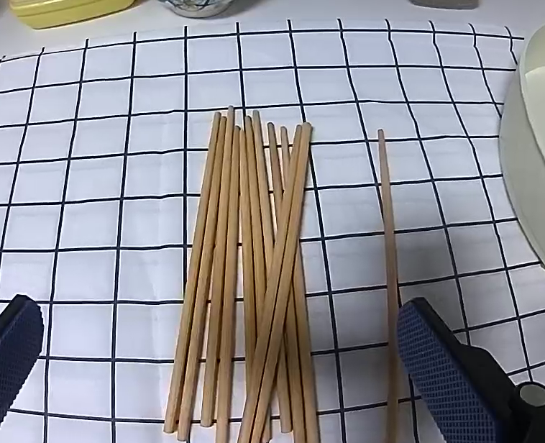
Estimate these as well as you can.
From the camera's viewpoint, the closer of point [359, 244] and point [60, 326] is point [60, 326].
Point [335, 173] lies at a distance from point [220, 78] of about 12.8 centimeters.
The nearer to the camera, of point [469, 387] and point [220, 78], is point [469, 387].
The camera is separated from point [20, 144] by 32.2 centimeters.
